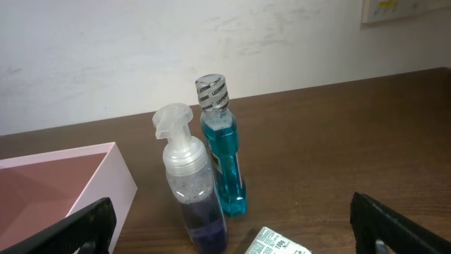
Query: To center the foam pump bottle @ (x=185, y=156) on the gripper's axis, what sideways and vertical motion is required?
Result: Move the gripper 0.035 metres to the left and 0.039 metres down.
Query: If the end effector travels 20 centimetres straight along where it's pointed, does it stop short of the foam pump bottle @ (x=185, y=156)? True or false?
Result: false
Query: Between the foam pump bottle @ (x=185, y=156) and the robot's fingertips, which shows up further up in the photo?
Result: In the photo, the foam pump bottle @ (x=185, y=156) appears further up.
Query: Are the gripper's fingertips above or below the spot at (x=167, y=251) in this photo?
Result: The gripper's fingertips appear above the spot at (x=167, y=251) in the photo.
